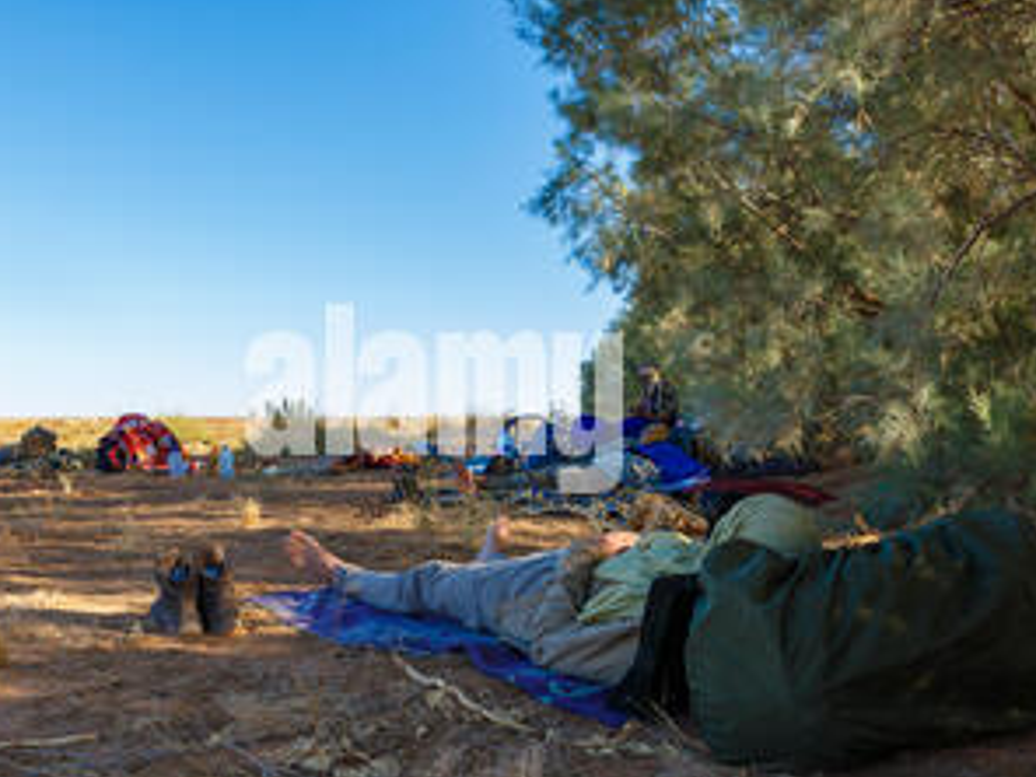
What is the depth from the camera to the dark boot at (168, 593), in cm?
398.0
